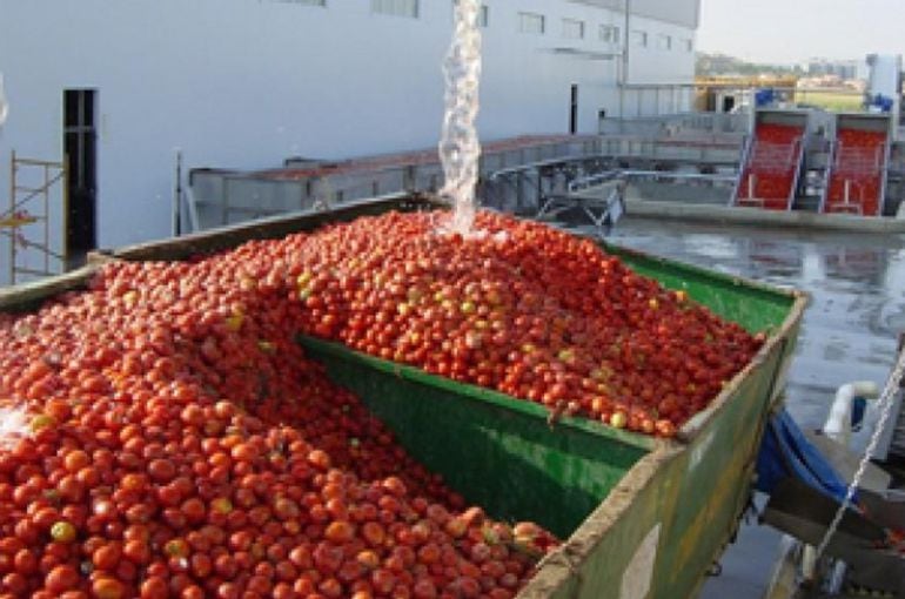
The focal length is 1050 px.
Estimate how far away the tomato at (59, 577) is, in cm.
280.1
